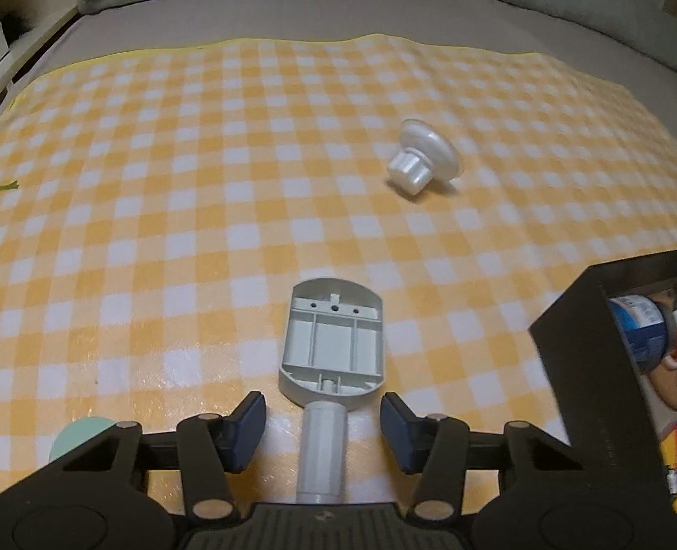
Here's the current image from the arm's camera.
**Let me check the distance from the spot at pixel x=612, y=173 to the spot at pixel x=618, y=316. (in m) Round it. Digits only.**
0.26

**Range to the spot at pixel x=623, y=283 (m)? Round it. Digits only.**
0.19

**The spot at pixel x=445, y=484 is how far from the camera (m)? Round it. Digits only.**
0.07

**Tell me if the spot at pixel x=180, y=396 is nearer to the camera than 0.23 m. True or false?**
true

